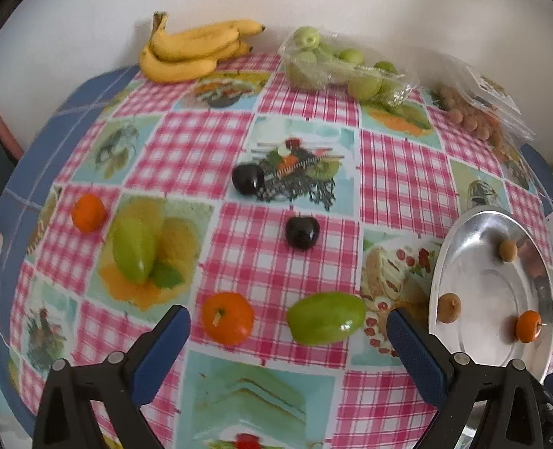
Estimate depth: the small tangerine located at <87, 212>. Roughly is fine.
Estimated at 0.18 m.

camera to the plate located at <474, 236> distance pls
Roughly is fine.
Its depth is about 0.18 m.

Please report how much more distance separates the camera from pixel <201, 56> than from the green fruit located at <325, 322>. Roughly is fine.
0.15 m more distance.

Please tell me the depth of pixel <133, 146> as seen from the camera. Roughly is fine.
I'd say 0.25 m.

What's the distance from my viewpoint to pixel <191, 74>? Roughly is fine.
Maybe 0.30 m.

